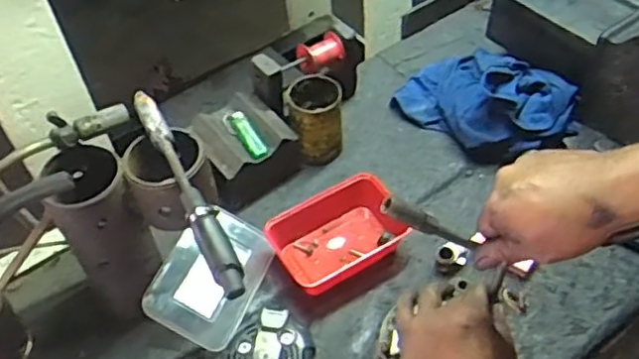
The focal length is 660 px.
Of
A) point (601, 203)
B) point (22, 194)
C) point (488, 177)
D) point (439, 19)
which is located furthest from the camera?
point (439, 19)

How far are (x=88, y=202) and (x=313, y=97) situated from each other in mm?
401

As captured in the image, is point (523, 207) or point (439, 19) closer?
point (523, 207)

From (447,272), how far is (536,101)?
285 millimetres

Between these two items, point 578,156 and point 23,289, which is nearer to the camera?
point 578,156

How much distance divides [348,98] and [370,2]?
0.291m

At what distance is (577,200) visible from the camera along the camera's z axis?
1.629 ft

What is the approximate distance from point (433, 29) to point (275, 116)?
0.401 meters

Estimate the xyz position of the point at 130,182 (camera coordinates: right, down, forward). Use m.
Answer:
(-0.202, 0.004, 0.708)

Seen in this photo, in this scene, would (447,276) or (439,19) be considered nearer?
(447,276)

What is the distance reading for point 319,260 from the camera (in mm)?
891

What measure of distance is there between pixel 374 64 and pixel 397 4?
22.2 centimetres

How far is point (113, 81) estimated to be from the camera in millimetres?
1582

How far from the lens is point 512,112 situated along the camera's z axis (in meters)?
0.942

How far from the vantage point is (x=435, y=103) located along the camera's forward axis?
1.039m

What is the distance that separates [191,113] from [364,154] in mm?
447

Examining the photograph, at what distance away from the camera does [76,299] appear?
868 mm

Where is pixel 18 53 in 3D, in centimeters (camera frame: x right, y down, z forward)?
(-40.9, -17.2, 89.8)

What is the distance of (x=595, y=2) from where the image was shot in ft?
3.201

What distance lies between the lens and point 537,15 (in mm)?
981

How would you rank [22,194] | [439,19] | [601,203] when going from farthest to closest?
[439,19]
[22,194]
[601,203]

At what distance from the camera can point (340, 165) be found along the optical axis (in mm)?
1002

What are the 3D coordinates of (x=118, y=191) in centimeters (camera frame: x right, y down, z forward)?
(-21.5, 1.3, 70.9)
